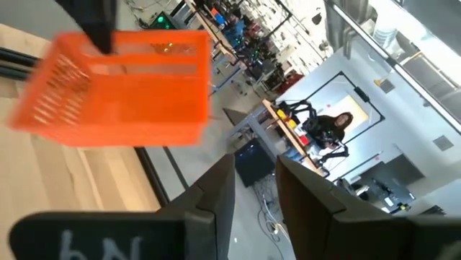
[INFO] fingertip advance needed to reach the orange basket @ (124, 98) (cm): 17.1
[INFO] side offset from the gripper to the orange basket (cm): 13.6 to the left
